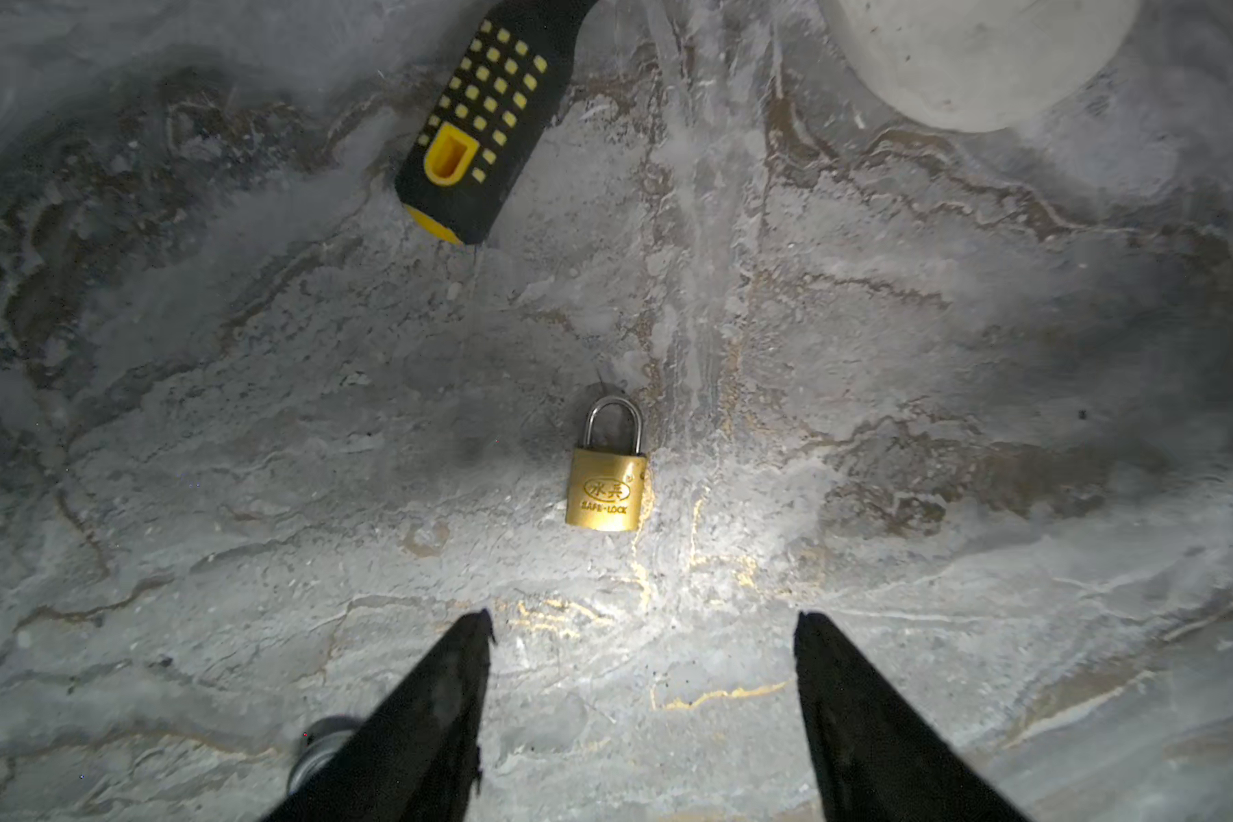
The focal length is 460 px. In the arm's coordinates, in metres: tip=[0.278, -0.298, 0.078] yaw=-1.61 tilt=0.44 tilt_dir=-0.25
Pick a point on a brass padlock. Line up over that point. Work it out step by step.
Brass padlock: pixel (607, 490)
Going straight down, the gripper lands at: (623, 532)
Gap right in the picture ≈ -0.006 m
Gap up in the picture ≈ 0.018 m
Picture right, in the arm's axes = (cos(yaw), sin(yaw)) = (cos(-1.61), sin(-1.61)) = (-0.039, -0.999)
Picture up, in the arm's axes = (-sin(yaw), cos(yaw)) = (0.999, -0.039)
Move = gap right · picture right + gap up · picture up = -0.006 · (-0.039, -0.999) + 0.018 · (0.999, -0.039) = (0.018, 0.005) m
Goal = tip + move = (0.278, -0.298) + (0.018, 0.005) = (0.296, -0.293) m
Length of the move = √(0.018² + 0.005²) = 0.019 m
Lined up already (within 0.02 m)? 0.019 < 0.02, so yes
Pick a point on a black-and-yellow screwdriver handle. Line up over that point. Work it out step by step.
Black-and-yellow screwdriver handle: pixel (483, 120)
Going straight down, the gripper lands at: (623, 532)
Gap right in the picture ≈ -0.038 m
Gap up in the picture ≈ 0.117 m
Picture right, in the arm's axes = (cos(yaw), sin(yaw)) = (cos(-1.61), sin(-1.61)) = (-0.039, -0.999)
Picture up, in the arm's axes = (-sin(yaw), cos(yaw)) = (0.999, -0.039)
Move = gap right · picture right + gap up · picture up = -0.038 · (-0.039, -0.999) + 0.117 · (0.999, -0.039) = (0.118, 0.033) m
Goal = tip + move = (0.278, -0.298) + (0.118, 0.033) = (0.396, -0.265) m
Length of the move = √(0.118² + 0.033²) = 0.123 m
Lined up already (within 0.02 m)? 0.123 ≥ 0.02, so no
